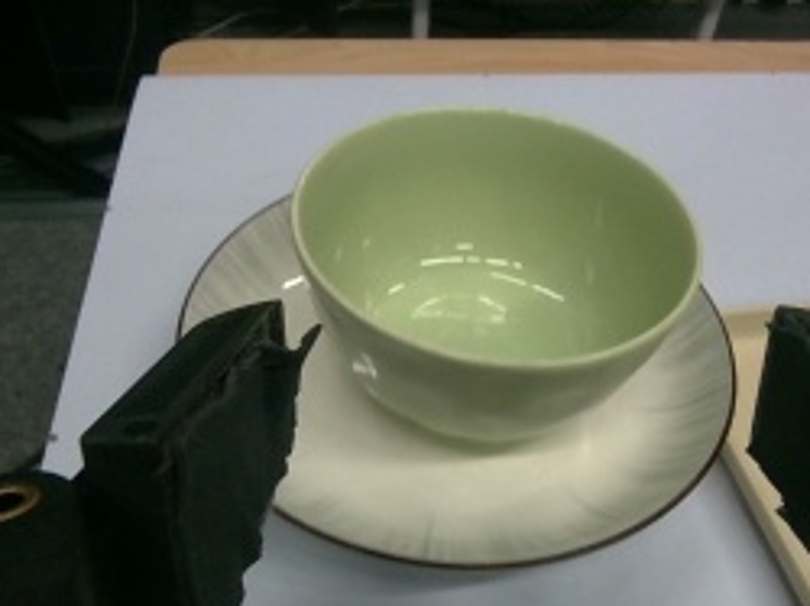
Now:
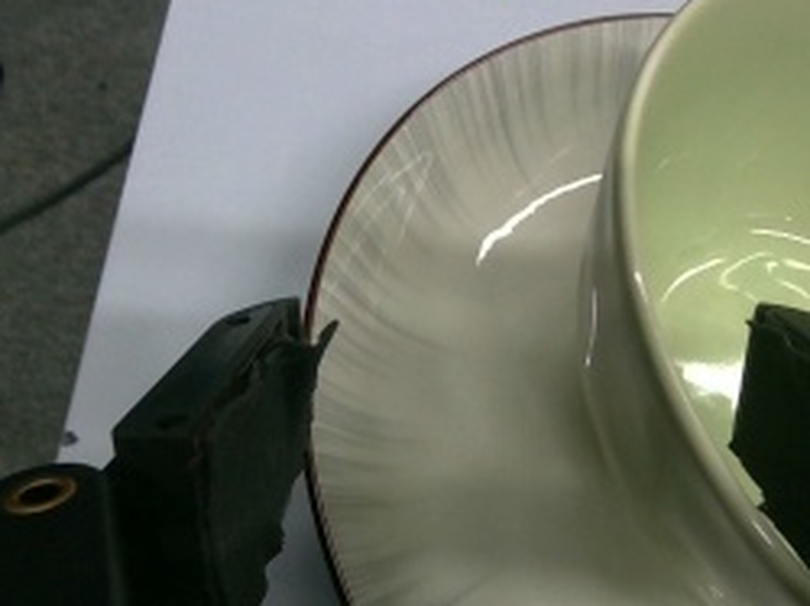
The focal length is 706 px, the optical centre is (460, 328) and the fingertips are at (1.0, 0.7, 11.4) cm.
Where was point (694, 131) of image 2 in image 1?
[352, 228]
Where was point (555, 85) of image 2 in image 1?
[284, 237]
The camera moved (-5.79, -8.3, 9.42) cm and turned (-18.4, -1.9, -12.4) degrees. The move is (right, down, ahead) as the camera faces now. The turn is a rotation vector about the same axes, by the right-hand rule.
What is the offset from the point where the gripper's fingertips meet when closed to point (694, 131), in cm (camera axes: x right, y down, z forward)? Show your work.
In image 1: (352, 228)
Lens distortion: small
Corrected for the turn = (352, 228) rotated by (18.4, 1.9, 12.4) degrees = (418, -42)
Parallax in x = 418 - 694 = -276 px
Pixels from centre = 418 - 460 = -42 px
Depth = (focal length · move right - pixels from centre · move ahead) / parallax = (706 · (-5.79) - (-42) · 9.42) / (-276) = (-4087.74 - (-395.64)) / (-276) = -3692.1 / (-276) = 13.4 cm
Right of the camera = (x - centre x) · depth / focal length = (694 - 460) · 13.4 / 706 = 4.4 cm
Down from the camera = (y - centre y) · depth / focal length = (131 - 328) · 13.4 / 706 = -3.7 cm
Offset = (right, down, depth) - fingertips = (4.4, -3.7, 13.4) - (1.0, 0.7, 11.4) = (3.4, -4.4, 2.0) cm
Between the fingers? no
